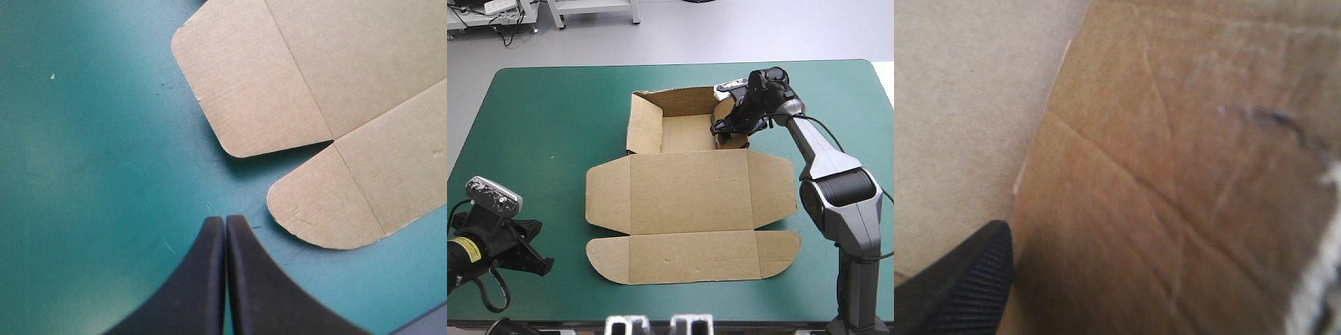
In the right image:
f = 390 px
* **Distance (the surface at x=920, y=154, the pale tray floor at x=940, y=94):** 2.8 cm
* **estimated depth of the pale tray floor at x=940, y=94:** 16.6 cm
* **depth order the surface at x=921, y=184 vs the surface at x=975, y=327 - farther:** the surface at x=921, y=184
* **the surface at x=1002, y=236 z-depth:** 11.1 cm
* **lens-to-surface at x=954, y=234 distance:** 17.8 cm
